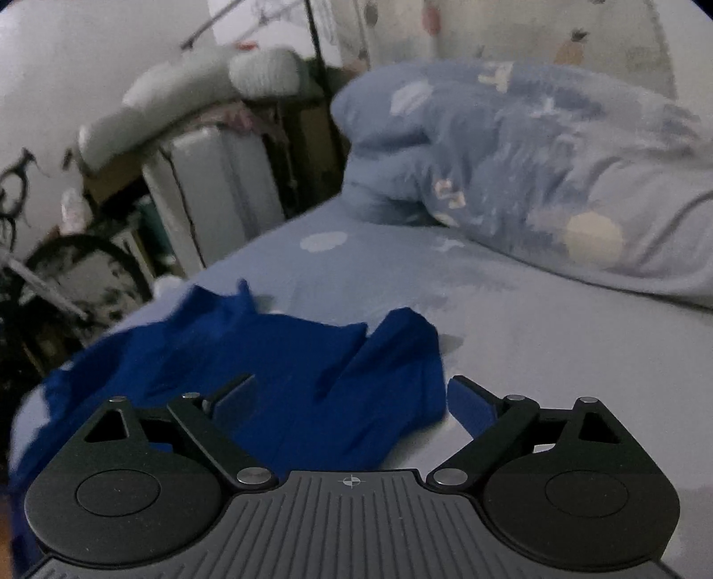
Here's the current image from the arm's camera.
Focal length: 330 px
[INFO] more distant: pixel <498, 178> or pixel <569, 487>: pixel <498, 178>
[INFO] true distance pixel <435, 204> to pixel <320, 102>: 0.675 m
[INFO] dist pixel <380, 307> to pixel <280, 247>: 0.300 m
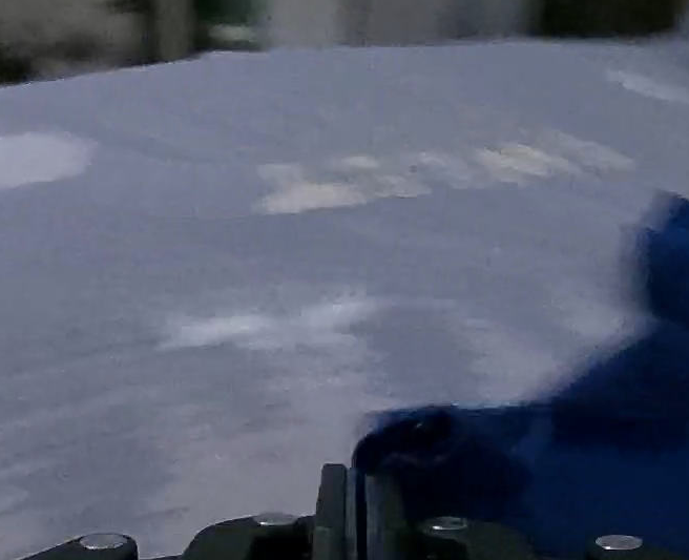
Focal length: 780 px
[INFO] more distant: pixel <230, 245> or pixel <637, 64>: pixel <637, 64>
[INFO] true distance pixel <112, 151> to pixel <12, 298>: 0.165 m
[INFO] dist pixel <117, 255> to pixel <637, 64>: 0.560 m
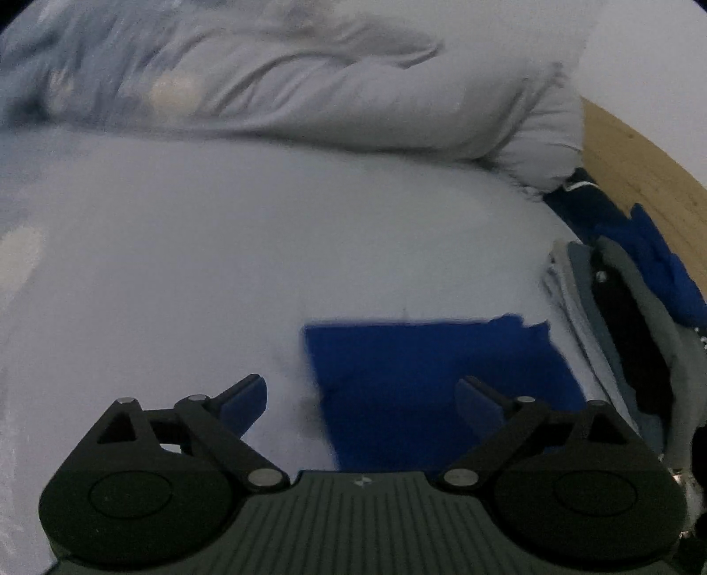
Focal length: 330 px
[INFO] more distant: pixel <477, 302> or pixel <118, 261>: pixel <477, 302>
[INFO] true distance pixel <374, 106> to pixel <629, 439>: 0.484 m
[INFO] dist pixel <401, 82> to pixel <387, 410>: 0.464 m
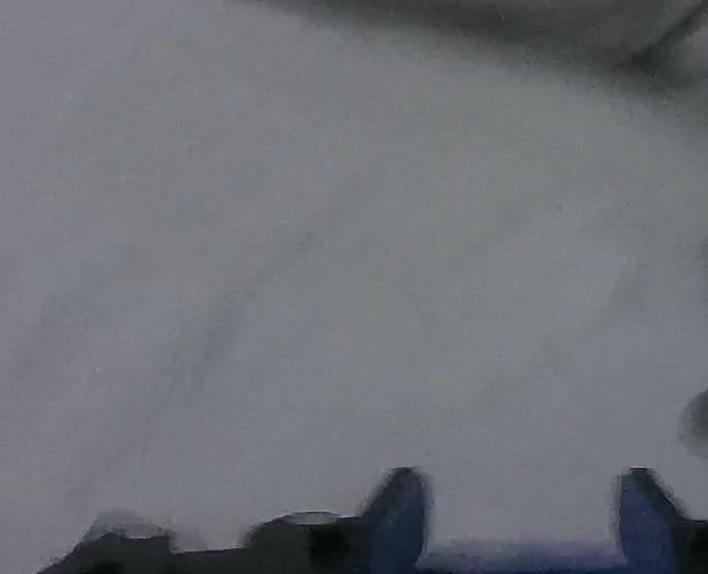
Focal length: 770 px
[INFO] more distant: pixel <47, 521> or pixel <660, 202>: pixel <660, 202>
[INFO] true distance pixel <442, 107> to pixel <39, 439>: 0.401 m
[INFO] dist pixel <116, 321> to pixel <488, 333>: 0.165 m
